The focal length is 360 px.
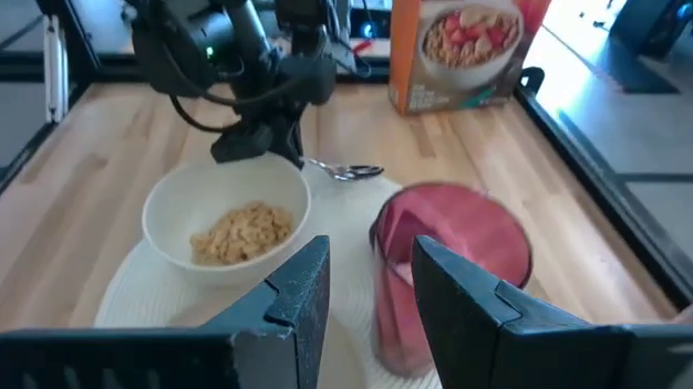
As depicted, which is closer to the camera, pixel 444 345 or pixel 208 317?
pixel 444 345

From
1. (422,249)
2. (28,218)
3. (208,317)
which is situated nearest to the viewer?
(422,249)

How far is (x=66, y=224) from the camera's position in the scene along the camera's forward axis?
1.293 feet

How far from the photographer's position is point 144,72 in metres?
0.290

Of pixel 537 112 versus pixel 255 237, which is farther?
pixel 537 112

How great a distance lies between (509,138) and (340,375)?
1.422 feet

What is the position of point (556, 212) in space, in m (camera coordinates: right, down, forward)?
(0.262, 0.023, 0.444)

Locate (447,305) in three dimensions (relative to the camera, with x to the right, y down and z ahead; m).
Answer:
(0.022, 0.024, 0.077)

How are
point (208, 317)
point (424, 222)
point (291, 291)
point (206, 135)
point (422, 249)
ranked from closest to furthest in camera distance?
point (291, 291) → point (422, 249) → point (424, 222) → point (208, 317) → point (206, 135)

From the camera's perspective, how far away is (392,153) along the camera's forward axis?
1.675 feet

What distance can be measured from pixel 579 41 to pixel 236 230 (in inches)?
138.75

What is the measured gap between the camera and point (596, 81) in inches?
96.70

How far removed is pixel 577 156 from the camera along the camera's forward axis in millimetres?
499

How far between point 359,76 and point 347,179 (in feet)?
0.847

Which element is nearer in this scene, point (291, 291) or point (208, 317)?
point (291, 291)

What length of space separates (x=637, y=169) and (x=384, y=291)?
2154 mm

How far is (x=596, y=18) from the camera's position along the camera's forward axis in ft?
10.375

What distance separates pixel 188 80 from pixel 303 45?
13.32 inches

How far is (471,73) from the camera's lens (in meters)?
0.554

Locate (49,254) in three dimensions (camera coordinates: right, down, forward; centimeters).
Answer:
(-30.6, 6.2, 36.6)

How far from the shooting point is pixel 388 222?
0.221 meters

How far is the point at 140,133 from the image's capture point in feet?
1.692

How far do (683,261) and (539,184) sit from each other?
0.167m
